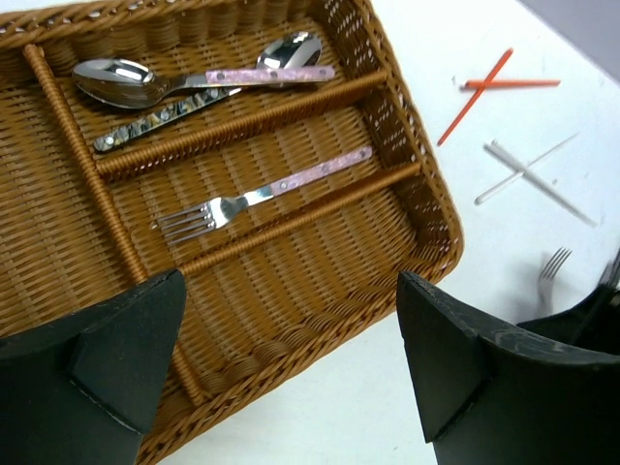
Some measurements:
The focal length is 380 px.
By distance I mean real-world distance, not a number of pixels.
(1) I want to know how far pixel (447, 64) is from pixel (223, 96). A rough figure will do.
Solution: 11 inches
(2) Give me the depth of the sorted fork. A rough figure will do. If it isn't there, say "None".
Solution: 13 inches
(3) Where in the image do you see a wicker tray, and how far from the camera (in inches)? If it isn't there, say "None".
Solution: (427, 208), 14 inches
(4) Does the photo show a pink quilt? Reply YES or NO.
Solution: NO
